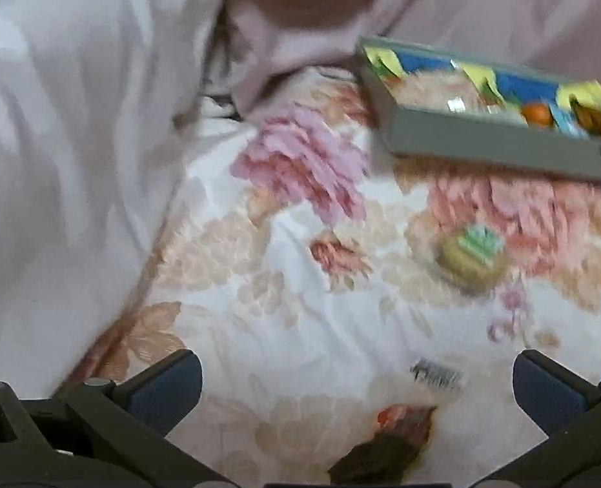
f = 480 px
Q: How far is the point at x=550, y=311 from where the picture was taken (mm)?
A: 321
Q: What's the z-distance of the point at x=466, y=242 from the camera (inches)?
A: 13.1
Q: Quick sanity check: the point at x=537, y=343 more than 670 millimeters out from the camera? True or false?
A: false
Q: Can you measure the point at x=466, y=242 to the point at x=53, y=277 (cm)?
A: 26.8
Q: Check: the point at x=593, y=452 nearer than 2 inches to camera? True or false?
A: false
